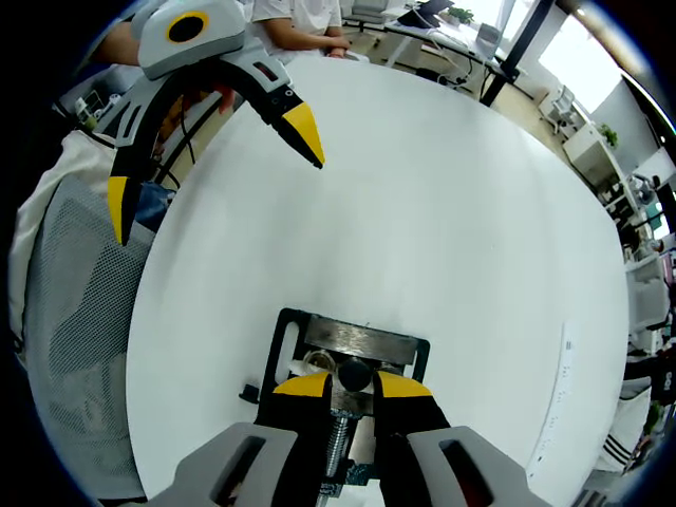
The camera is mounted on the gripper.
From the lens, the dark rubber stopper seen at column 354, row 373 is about 11.7 cm away.
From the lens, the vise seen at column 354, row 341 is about 14.7 cm away.
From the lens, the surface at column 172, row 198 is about 26.6 cm away.
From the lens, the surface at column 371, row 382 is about 12.2 cm away.
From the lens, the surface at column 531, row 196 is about 26.7 cm away.
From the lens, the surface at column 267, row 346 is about 17.9 cm away.
